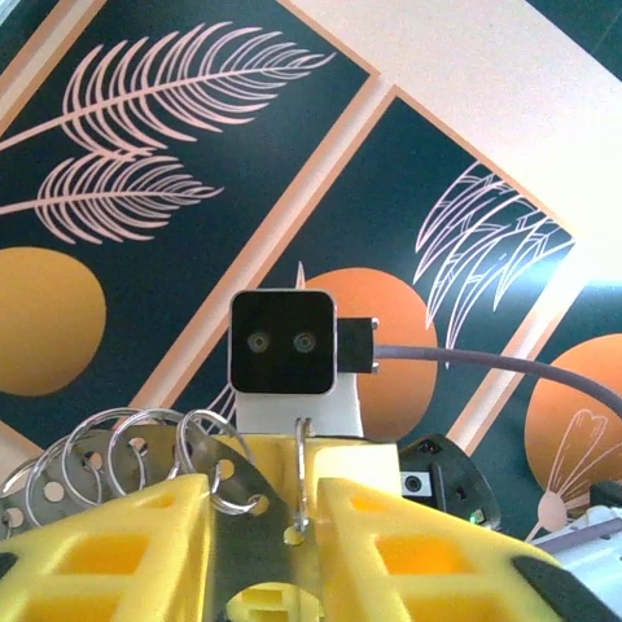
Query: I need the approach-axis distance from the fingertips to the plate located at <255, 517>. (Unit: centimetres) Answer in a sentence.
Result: Ignoring sideways offset, the plate located at <255, 517> is ahead of the fingertips along the gripper's axis by 1.0 cm.
